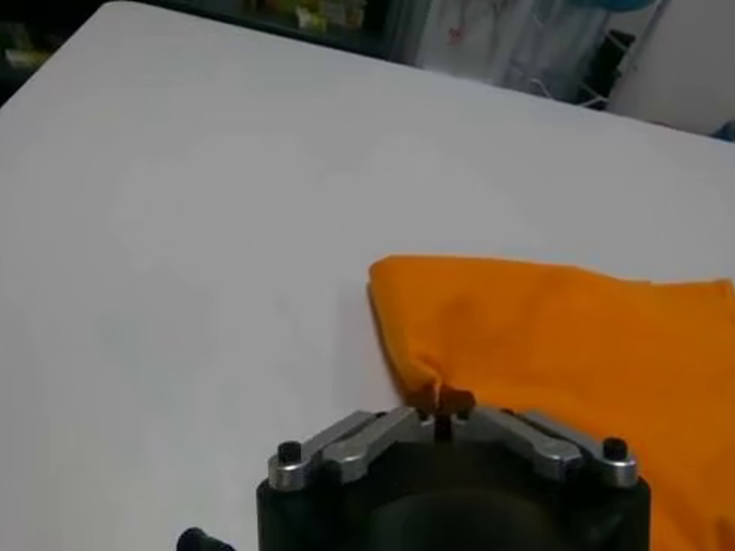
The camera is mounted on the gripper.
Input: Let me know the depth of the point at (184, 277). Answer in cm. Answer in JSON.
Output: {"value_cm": 26.4}
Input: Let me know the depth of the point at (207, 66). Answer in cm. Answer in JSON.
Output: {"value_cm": 44.5}
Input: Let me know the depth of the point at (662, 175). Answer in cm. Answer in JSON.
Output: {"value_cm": 50.7}
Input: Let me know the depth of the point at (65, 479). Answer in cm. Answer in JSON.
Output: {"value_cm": 18.3}
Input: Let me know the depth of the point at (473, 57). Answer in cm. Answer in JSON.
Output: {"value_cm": 151.1}
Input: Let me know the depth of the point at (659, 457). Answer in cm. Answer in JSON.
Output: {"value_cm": 23.6}
